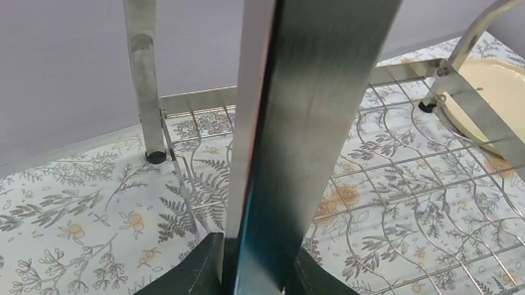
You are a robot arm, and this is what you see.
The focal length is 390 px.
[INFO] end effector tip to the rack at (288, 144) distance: 8.7 centimeters
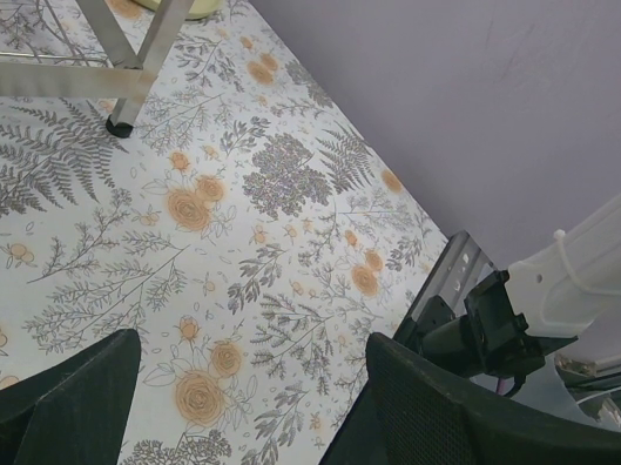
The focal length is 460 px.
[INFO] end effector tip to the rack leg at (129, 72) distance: 28.5 centimeters
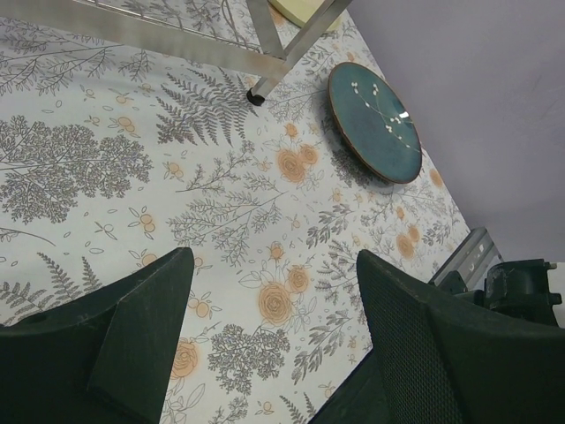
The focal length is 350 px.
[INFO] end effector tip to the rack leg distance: 28.2 centimeters
